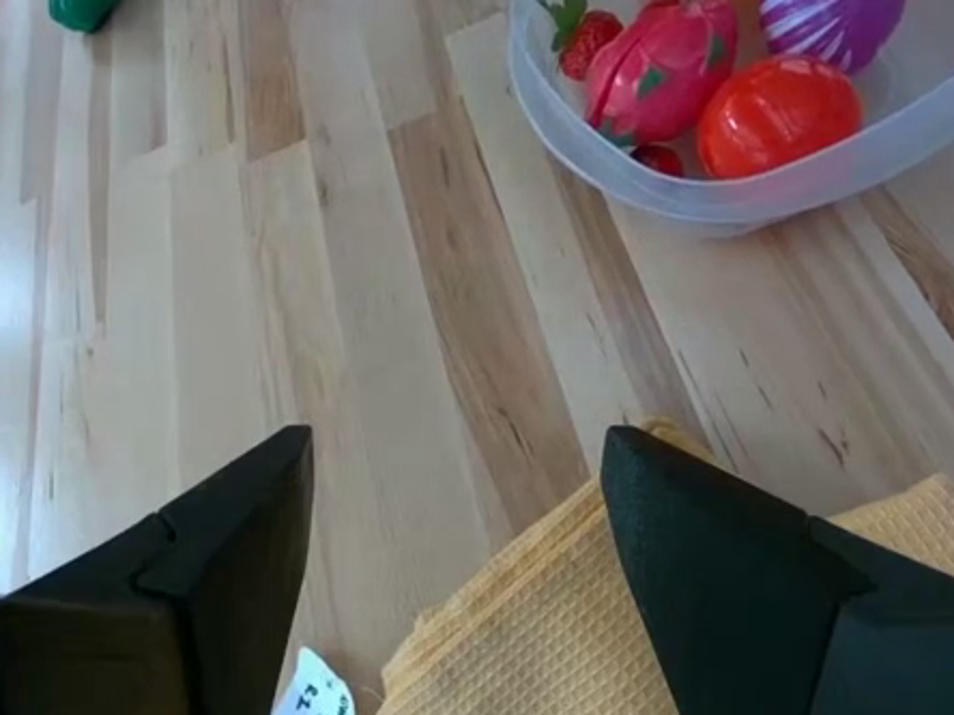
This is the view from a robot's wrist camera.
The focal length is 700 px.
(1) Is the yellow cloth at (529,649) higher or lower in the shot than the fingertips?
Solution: Lower.
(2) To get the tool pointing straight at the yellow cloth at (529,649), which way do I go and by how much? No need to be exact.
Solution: 3 centimeters right; 11 centimeters down.
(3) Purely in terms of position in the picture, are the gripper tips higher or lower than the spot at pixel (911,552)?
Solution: Higher.
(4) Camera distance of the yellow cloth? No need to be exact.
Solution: About 21 centimeters.
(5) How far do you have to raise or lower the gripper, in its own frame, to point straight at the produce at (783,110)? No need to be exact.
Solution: 5 centimeters up.
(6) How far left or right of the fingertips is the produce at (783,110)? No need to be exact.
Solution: 13 centimeters right.
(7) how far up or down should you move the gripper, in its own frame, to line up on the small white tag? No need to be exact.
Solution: 16 centimeters down.
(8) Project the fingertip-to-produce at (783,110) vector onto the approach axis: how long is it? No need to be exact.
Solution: About 17 centimeters.
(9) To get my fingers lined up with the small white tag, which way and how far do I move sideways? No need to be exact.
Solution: 5 centimeters left.
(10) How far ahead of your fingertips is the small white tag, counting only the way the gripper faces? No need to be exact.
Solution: About 11 centimeters.
